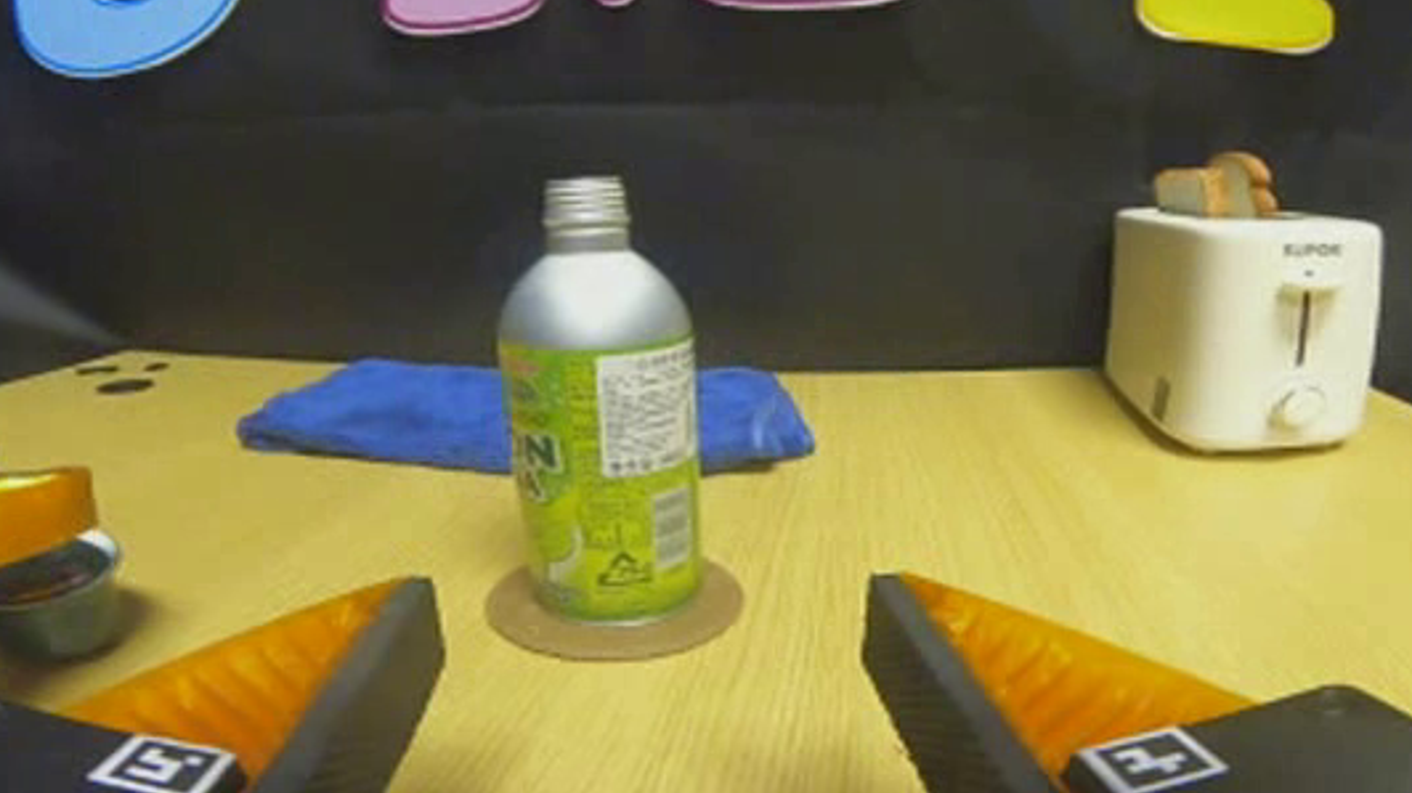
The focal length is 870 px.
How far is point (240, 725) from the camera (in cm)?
9.5
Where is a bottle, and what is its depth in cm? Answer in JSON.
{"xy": [595, 407], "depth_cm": 28.2}
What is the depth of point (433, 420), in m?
0.541
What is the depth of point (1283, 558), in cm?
29.4
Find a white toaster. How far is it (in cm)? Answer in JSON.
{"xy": [1246, 324], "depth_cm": 39.2}
